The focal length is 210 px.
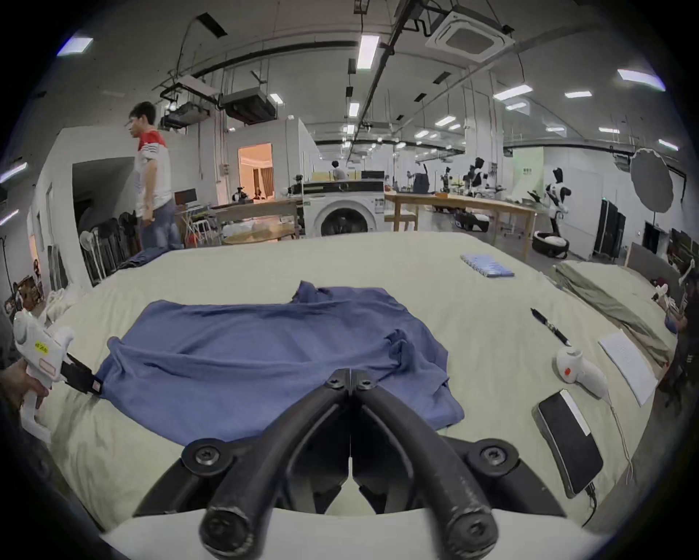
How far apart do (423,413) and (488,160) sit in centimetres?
727.7

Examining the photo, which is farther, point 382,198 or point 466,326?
point 382,198

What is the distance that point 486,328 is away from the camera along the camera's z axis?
339 mm

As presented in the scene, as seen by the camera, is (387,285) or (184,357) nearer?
(184,357)

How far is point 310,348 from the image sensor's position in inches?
13.02

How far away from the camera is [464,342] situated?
31.5 centimetres

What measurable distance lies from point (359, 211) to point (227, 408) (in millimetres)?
1440

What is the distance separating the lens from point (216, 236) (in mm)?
3976

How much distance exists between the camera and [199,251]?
0.887 metres

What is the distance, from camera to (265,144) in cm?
522.3

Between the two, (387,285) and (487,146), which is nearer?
(387,285)

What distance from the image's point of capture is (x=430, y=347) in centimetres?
29.8

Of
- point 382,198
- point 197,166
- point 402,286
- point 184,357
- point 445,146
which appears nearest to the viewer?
point 184,357

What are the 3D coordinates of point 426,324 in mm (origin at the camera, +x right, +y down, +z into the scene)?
(145, 83, 369)

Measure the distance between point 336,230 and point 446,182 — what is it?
5767 millimetres

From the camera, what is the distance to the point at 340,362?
29.5 cm

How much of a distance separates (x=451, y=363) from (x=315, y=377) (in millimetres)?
208

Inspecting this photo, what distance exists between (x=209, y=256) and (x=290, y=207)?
0.912 m

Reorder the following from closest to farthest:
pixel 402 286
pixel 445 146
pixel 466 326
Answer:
pixel 466 326 < pixel 402 286 < pixel 445 146

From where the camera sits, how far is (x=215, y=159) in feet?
14.882

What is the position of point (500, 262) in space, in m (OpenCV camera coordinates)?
(0.561, -0.065, 0.637)

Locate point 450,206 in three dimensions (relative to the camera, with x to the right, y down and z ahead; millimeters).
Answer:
(810, -590, 1474)

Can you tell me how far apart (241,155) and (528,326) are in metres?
7.604
